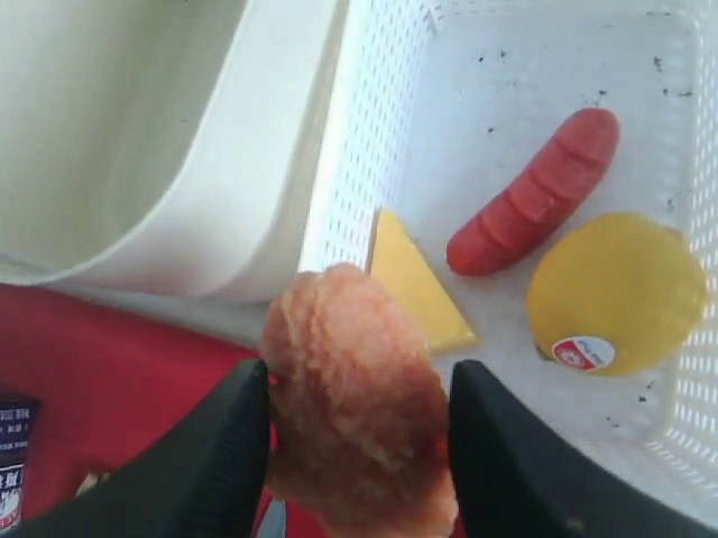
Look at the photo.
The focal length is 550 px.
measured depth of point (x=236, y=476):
92 millimetres.
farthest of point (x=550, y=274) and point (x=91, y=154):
Point (x=91, y=154).
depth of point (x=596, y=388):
236 millimetres.
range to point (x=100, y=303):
314 millimetres.
